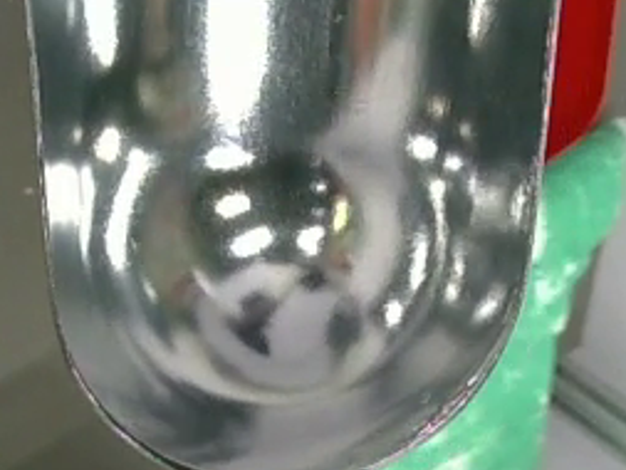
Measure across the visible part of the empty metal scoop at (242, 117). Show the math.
Physical span ≈ 6.0 cm
Edges: (38, 117), (543, 117)
Span in the image = 543 - 38 = 505 px
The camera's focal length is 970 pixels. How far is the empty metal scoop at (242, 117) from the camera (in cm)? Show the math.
Distance from the camera = focal length × physical span / span in the image = 970 × 6.0 / 505 = 11.5 cm
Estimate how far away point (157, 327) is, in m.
0.12
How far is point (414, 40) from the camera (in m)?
0.12
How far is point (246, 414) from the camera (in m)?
0.12
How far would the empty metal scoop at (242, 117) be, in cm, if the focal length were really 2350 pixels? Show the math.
Distance from the camera = focal length × physical span / span in the image = 2350 × 6.0 / 505 = 27.9 cm
